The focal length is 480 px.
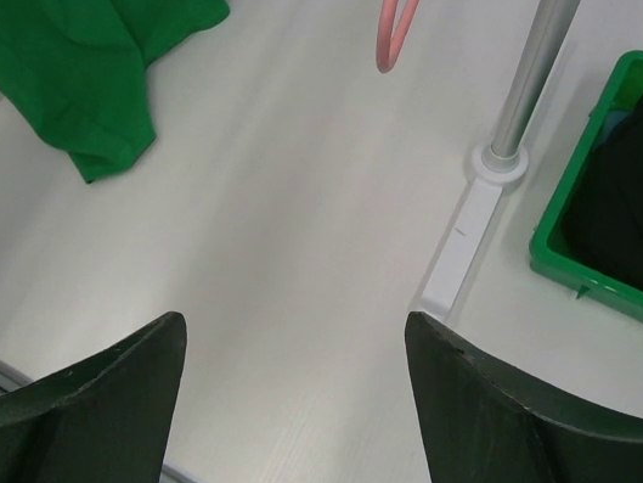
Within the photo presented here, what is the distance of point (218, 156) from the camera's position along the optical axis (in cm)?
54.3

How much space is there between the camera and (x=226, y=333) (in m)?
0.464

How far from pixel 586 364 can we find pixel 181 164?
458mm

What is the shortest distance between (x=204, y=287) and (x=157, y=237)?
8.2 centimetres

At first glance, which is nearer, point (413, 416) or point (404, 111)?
point (413, 416)

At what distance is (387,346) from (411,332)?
31.4 centimetres

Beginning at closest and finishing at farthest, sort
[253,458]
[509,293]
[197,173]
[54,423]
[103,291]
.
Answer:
[54,423], [253,458], [509,293], [103,291], [197,173]

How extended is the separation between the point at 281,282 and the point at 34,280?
0.896 ft

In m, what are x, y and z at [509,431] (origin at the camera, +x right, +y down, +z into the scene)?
(0.030, 0.030, 0.076)

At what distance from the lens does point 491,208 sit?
1.546 feet

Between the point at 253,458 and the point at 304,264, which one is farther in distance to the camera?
the point at 304,264

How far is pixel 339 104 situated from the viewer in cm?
55.6

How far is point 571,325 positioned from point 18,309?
55.7 centimetres

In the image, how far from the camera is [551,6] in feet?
1.015

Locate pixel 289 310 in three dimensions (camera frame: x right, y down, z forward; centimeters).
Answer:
(-3.1, 6.8, 46.8)

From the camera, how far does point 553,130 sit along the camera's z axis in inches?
20.43

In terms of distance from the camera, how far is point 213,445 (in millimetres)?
426

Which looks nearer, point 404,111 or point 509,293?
point 509,293

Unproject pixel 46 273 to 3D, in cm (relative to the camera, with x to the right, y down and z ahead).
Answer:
(-30.0, 3.4, 50.6)

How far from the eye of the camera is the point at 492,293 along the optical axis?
45.8 centimetres

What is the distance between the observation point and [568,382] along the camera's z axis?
42.2cm

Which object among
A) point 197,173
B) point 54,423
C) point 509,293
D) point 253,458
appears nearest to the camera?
point 54,423

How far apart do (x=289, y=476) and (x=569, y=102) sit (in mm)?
482
